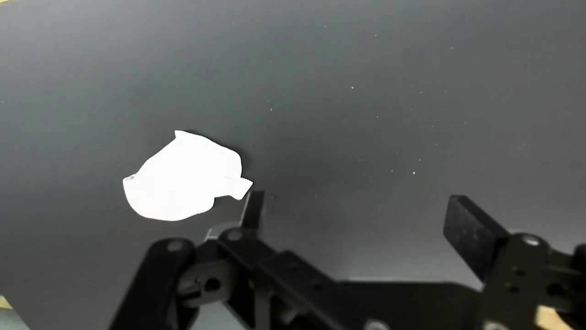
depth at the cloth located at [183, 177]: 19 inches
depth at the spot at pixel [277, 212]: 22 inches
depth at the spot at pixel [96, 18]: 17 inches
